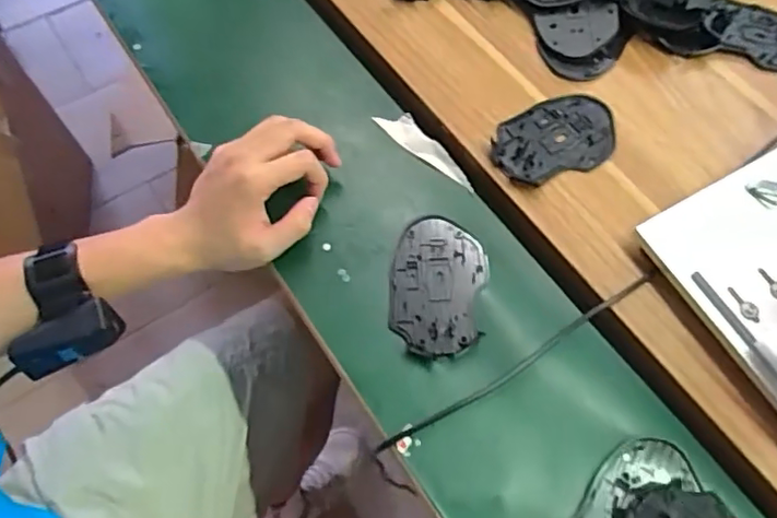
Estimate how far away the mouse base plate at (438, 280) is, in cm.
49.4
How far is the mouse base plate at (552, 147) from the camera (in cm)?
53.4
